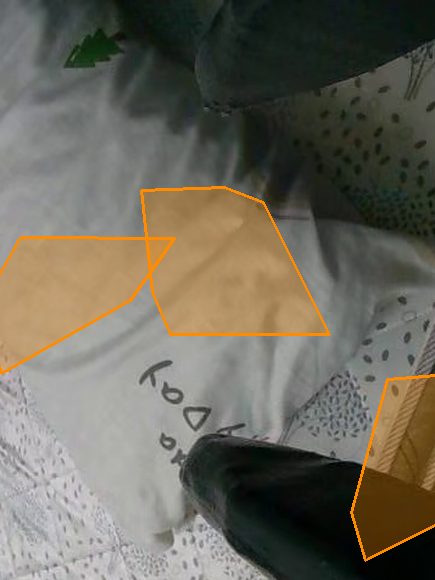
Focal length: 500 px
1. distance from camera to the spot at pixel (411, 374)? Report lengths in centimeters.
39.2 cm
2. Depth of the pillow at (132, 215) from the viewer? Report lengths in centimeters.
33.4 cm
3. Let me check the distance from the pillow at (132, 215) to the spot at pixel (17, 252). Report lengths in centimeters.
11.9 cm
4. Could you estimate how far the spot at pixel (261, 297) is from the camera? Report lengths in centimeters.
29.8 cm
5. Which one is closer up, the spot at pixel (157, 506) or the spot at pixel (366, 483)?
the spot at pixel (366, 483)
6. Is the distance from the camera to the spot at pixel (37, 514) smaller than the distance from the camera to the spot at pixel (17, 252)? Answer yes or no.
no
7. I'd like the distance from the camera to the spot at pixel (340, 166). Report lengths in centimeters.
42.4 cm
